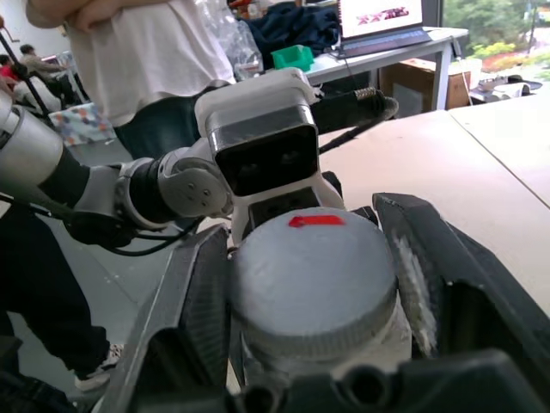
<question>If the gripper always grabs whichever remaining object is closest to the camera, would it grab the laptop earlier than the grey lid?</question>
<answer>no</answer>
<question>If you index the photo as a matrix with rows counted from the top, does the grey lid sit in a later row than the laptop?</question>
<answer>yes</answer>
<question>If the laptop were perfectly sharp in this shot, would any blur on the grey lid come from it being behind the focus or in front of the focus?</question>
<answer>in front of the focus</answer>
